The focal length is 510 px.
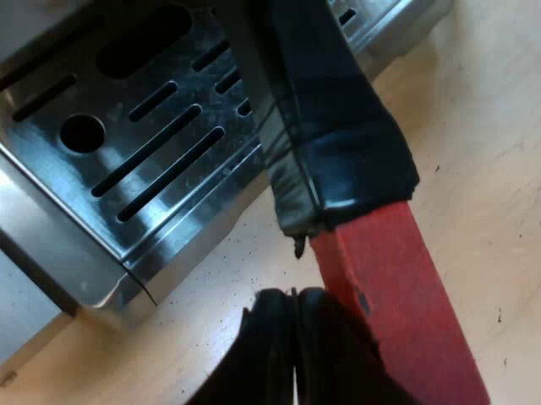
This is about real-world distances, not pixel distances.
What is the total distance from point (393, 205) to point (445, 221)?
0.26 metres

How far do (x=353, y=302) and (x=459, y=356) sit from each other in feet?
0.07

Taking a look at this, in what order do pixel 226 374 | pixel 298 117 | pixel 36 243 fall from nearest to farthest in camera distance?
pixel 226 374
pixel 298 117
pixel 36 243

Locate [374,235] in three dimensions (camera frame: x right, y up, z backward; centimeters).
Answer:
(1.9, -0.4, -9.9)

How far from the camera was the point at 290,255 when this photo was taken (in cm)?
30.5

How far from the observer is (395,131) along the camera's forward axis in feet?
0.35

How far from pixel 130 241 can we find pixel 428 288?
0.16 meters

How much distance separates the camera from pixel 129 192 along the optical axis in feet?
0.76

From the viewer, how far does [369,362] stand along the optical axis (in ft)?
0.28

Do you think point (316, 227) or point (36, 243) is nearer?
point (316, 227)

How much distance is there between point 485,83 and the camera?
0.38 meters

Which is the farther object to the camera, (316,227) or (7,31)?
(7,31)

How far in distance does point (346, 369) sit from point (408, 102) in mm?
305

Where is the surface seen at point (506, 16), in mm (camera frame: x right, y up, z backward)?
(180, 156, -405)

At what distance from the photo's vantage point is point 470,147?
0.36 metres

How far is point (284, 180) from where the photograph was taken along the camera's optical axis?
106mm

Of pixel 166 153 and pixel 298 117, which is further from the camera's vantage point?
pixel 166 153

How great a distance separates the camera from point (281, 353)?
0.09 meters

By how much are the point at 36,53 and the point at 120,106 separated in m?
0.04

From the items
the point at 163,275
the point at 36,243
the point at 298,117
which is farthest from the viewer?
the point at 163,275

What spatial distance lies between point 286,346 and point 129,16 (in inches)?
8.34

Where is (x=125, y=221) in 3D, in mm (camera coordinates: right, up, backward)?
(-67, -3, -226)

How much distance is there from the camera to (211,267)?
29.0 centimetres
